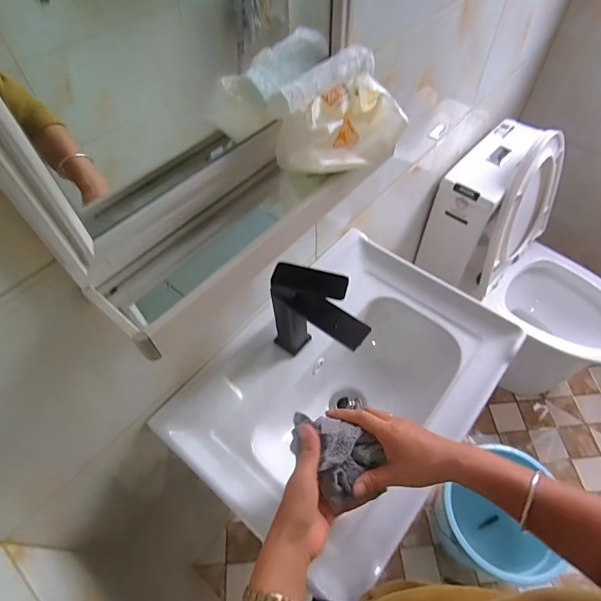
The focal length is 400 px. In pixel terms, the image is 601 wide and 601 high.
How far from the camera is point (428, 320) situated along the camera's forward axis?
27.76 inches

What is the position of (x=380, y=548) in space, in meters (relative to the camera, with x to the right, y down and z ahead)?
(0.100, 0.312, 0.503)

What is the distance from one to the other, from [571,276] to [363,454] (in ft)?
3.858

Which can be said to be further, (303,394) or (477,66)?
(477,66)

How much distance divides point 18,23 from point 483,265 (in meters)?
1.523

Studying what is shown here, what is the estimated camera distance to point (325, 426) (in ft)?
1.507

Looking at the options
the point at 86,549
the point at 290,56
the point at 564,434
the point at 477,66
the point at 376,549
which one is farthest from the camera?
the point at 564,434

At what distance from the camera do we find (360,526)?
53.2 cm

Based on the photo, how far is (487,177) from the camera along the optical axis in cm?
107.6

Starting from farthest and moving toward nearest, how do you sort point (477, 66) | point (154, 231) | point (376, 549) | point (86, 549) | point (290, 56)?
point (477, 66) → point (86, 549) → point (376, 549) → point (290, 56) → point (154, 231)

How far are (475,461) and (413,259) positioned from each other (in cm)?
89.3

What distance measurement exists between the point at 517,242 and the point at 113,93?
146.0 centimetres

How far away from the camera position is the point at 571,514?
0.358 metres

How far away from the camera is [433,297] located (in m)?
0.710

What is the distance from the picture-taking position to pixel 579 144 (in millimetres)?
1385

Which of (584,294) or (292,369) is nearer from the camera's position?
(292,369)

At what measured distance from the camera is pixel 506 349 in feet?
2.110

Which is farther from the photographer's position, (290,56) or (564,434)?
(564,434)

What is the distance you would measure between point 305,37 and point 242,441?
1.792 ft

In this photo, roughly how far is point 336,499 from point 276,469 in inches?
6.39

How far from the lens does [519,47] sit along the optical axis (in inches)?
40.77

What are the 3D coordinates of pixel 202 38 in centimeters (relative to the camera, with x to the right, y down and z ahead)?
(-36.4, -97.5, 149.1)

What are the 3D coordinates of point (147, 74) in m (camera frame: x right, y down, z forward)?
(-0.552, -0.816, 1.447)
